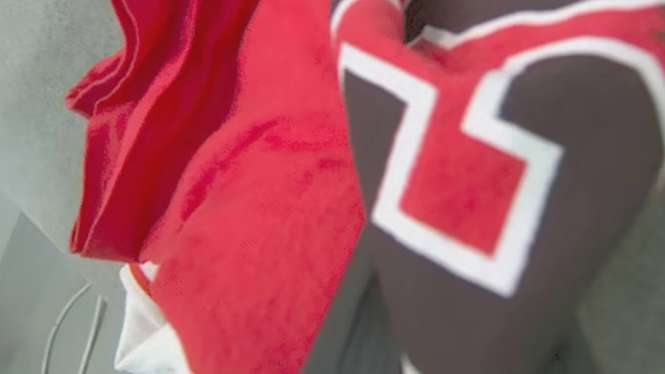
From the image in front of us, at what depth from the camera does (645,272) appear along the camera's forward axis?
12.2cm

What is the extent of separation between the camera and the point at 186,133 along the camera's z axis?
180 mm

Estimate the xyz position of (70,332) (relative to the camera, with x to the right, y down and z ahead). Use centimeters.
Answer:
(-44.0, 24.2, 107.7)

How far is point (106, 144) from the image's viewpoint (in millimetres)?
193

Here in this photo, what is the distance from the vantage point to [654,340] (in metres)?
0.121

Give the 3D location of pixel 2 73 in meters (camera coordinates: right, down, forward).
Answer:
(-0.209, -0.074, 0.390)

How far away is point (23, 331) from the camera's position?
3.770ft

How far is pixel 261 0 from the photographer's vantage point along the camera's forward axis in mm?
164

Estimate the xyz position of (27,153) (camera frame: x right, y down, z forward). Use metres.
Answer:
(-0.173, -0.021, 0.354)

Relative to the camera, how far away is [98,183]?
0.196m

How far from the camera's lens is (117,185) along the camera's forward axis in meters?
0.181

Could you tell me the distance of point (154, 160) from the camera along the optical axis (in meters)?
0.181
